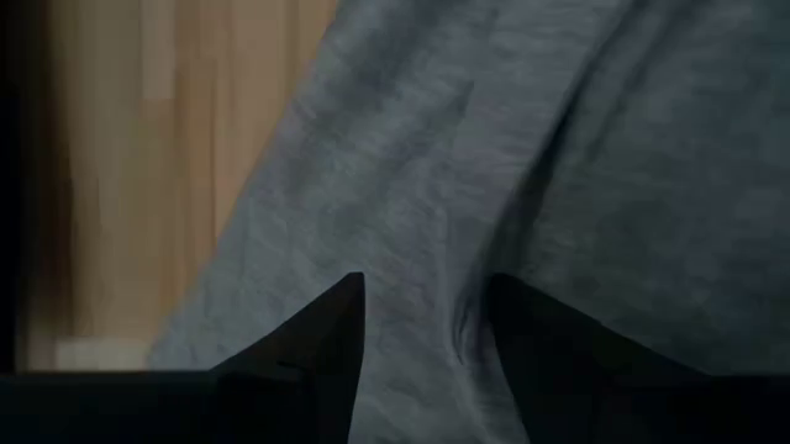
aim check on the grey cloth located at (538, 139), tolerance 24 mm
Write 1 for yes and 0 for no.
0
